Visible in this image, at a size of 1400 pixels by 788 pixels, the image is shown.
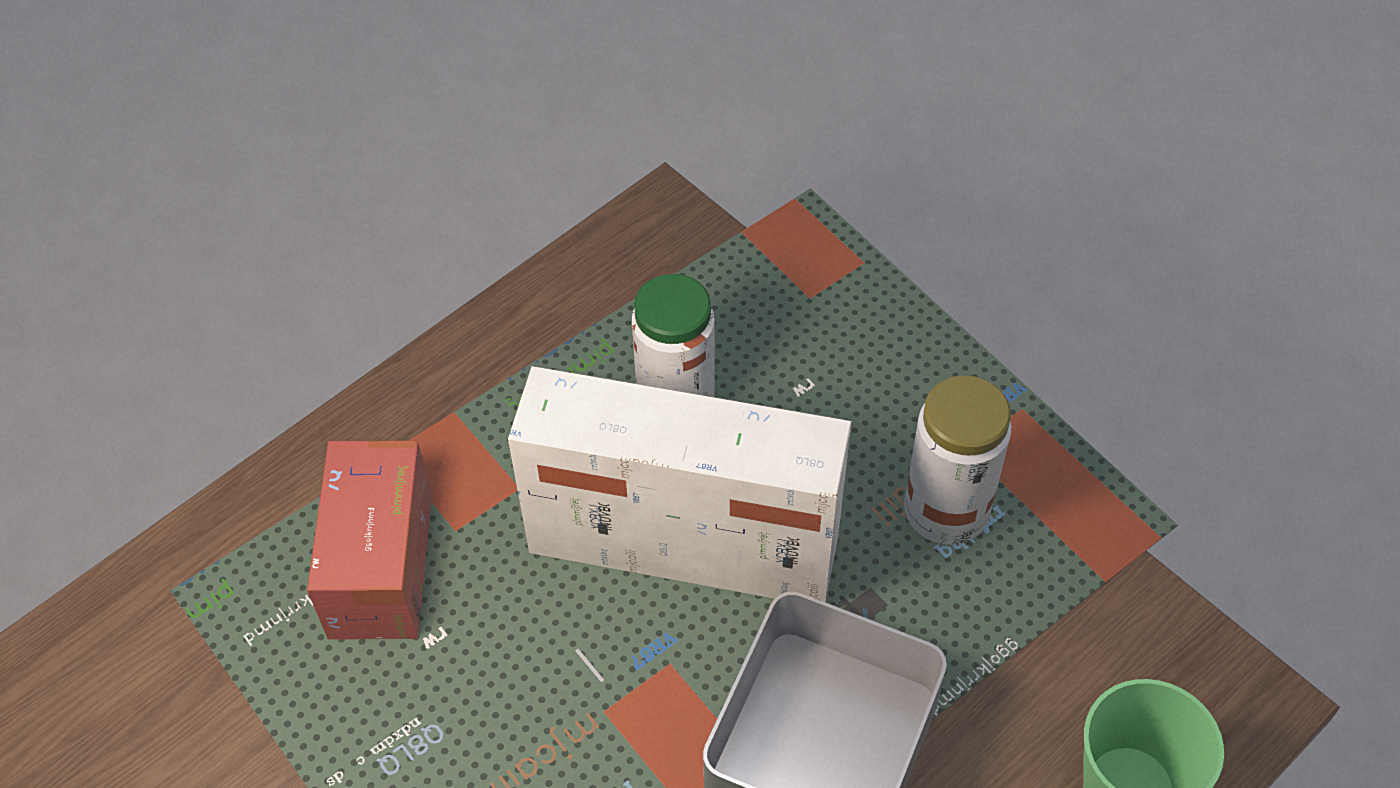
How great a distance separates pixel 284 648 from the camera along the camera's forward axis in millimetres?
1259

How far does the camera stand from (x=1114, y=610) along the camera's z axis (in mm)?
1271

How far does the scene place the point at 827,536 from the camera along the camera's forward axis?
3.890ft

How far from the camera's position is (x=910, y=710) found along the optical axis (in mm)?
1224

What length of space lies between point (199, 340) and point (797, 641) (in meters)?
1.40

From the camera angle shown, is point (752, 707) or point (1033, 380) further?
point (1033, 380)

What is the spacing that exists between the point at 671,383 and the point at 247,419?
1186mm

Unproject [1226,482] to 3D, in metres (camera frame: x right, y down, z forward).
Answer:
(0.682, 0.115, 2.265)

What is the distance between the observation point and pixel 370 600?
121.1 centimetres

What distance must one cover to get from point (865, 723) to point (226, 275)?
5.015 feet

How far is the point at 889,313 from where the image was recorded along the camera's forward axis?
1421mm

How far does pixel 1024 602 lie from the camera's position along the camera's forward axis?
1.27m

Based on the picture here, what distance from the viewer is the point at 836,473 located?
3.775 ft

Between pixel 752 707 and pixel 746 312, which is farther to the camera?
pixel 746 312

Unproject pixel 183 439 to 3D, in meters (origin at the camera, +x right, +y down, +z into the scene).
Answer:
(-0.685, 0.060, 2.316)

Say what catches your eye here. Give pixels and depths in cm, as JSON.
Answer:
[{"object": "box", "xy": [371, 540], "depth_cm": 121.9}]

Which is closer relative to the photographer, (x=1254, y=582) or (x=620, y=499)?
(x=620, y=499)

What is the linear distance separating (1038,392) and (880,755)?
1.21m
